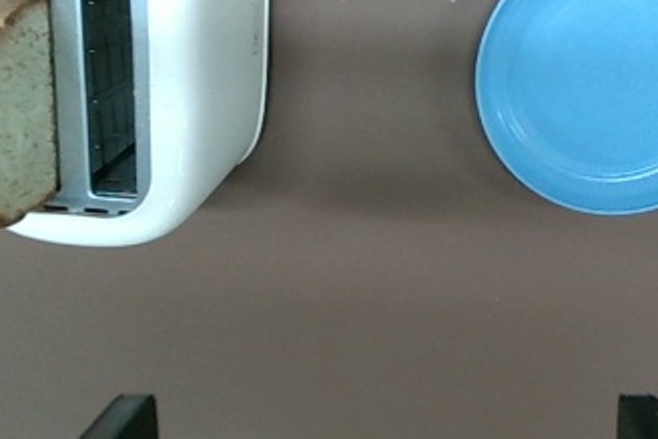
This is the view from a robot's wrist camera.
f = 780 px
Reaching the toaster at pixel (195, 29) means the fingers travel 4.5 inches left, 3.4 inches up and 9.5 inches forward.
